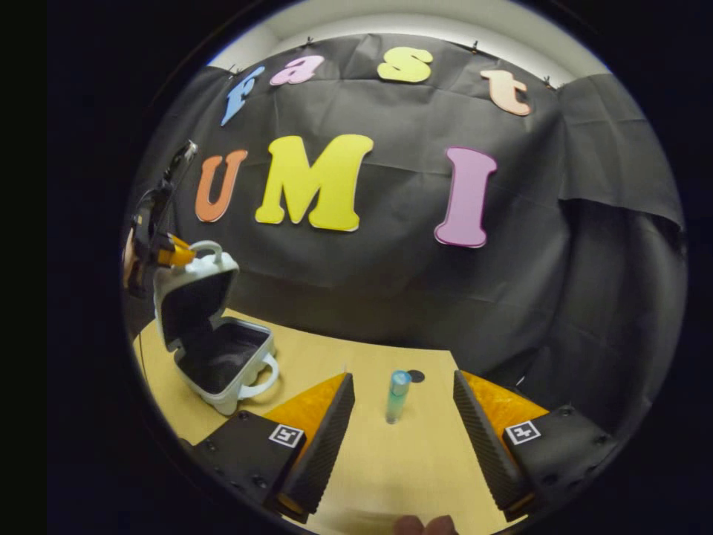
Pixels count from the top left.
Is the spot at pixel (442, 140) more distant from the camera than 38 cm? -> Yes.
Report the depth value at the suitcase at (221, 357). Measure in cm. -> 49.1 cm.
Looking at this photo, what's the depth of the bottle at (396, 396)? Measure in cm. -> 34.7 cm.
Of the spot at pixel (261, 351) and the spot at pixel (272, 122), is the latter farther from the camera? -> Yes.
